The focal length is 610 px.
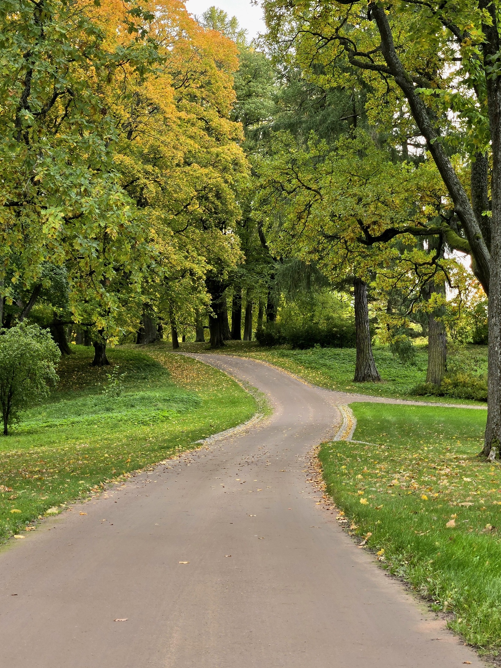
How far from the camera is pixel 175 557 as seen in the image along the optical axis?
594cm

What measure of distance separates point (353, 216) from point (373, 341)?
1555 cm

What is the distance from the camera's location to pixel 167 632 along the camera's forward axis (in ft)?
13.6

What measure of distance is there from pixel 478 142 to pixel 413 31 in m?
2.75

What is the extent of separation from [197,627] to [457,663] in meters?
1.68

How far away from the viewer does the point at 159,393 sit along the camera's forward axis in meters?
26.6

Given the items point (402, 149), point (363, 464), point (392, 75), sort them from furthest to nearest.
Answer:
point (402, 149) → point (392, 75) → point (363, 464)

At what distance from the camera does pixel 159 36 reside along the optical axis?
26.6 m

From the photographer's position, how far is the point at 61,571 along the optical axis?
5523 mm

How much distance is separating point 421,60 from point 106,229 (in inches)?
404

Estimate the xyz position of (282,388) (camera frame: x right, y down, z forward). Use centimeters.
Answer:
(153, 258, 2923)

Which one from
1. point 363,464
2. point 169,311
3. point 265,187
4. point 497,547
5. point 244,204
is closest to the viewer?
point 497,547

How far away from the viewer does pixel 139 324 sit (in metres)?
31.1

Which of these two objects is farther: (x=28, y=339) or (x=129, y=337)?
(x=129, y=337)

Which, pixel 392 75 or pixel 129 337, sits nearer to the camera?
pixel 392 75

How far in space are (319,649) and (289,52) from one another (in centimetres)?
1563

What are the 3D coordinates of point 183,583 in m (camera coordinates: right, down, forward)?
(-0.55, 2.06, 5.17)

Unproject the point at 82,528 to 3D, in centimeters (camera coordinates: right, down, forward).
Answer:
(-193, 224, 720)

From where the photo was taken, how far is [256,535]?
6.78 metres

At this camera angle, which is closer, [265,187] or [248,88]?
[265,187]

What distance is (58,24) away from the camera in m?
9.07

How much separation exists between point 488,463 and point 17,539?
28.1ft

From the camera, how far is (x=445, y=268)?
57.2 feet
